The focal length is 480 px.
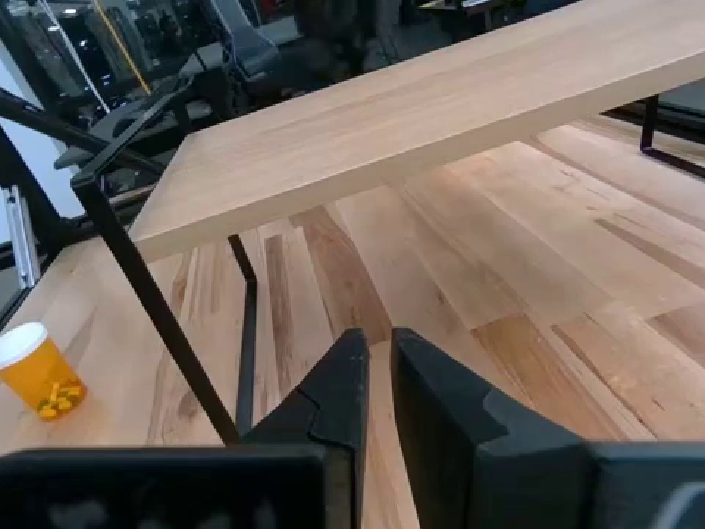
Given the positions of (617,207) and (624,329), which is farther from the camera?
(617,207)

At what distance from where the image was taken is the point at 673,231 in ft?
1.109

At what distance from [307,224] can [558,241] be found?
249 mm

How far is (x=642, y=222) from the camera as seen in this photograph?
0.356 m

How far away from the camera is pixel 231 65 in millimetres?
621

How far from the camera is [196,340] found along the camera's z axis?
38.6cm

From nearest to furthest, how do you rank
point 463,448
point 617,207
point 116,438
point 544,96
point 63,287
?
point 463,448
point 544,96
point 116,438
point 617,207
point 63,287

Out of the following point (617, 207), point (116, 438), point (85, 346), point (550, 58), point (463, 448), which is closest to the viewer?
point (463, 448)

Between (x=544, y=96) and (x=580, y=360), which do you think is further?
(x=580, y=360)

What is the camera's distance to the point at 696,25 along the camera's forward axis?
235 millimetres

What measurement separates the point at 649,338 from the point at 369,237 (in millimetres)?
243

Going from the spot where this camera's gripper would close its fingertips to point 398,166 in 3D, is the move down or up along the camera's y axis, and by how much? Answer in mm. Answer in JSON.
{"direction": "up", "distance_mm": 61}

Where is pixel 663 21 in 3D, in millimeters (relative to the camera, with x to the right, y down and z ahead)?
(165, -130, 257)

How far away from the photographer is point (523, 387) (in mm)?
264

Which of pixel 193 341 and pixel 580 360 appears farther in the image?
pixel 193 341

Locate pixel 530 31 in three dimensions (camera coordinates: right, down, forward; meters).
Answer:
(0.121, -0.158, 0.326)

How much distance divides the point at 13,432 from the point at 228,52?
493mm

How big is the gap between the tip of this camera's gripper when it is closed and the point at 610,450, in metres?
0.074

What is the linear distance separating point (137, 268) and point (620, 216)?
1.127 ft

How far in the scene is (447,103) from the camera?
246 millimetres

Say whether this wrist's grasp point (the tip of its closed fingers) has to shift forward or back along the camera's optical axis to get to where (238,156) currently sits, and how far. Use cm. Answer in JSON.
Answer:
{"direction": "forward", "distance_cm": 16.5}

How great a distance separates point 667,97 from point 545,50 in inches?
12.42

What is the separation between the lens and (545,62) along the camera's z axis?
25.6 centimetres

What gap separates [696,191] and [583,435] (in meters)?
0.247

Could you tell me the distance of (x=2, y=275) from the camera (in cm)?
68.5

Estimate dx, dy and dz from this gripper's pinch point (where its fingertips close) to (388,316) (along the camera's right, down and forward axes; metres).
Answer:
(0.018, 0.019, 0.235)

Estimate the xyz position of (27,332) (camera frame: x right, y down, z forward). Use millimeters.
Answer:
(-237, 50, 338)
